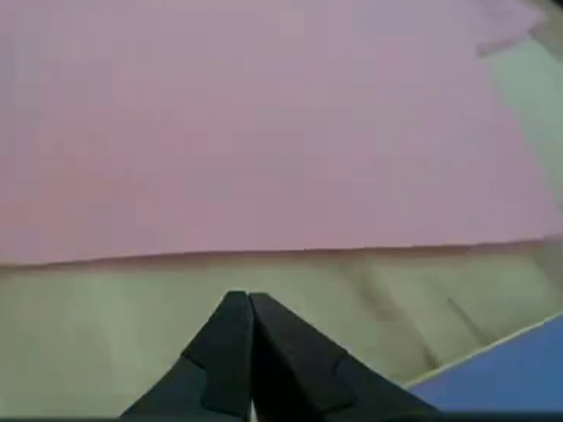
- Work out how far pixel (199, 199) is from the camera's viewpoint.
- The depth is 19 cm.
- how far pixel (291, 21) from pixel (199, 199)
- The distance is about 11 cm.
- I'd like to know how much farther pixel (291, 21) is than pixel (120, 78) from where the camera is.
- I'd say 4 cm.
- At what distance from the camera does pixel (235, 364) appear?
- Around 7 cm.
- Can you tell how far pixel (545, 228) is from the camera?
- Depth: 21 cm.
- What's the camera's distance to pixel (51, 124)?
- I'd estimate 20 cm.
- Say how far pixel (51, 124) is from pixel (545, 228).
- 21 cm
